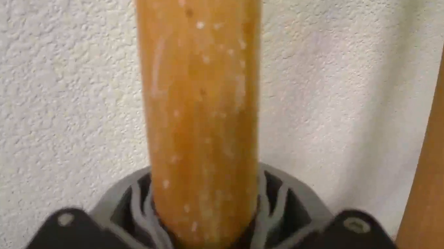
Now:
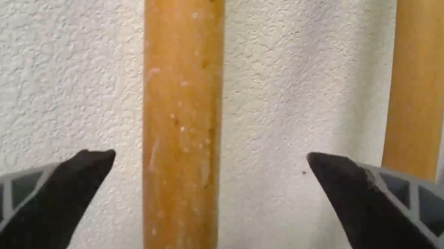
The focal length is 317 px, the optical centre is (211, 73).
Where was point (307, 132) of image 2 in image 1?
[345, 49]
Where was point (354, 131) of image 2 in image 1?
[397, 48]
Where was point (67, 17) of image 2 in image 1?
out of view
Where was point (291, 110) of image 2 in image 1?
[327, 24]
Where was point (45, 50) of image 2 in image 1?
out of view
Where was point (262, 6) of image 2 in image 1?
out of view
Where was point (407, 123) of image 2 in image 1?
out of view
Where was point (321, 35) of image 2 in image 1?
out of view
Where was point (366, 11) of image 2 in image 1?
out of view
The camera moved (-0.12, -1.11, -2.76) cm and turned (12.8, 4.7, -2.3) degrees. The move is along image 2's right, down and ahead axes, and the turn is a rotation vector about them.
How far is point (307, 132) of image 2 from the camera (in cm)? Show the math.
In image 1: (345, 49)
Lens distortion: small
Without the rotation = (345, 49) rotated by (-12.8, -4.7, 2.3) degrees = (316, 125)
Parallax in x = 316 − 307 = 9 px, too small to triangulate
Depth by eye ≈ 25.8 cm
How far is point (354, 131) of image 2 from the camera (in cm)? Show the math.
In image 1: (397, 48)
Lens distortion: too large to triangulate
Depth by eye ≈ 28.7 cm
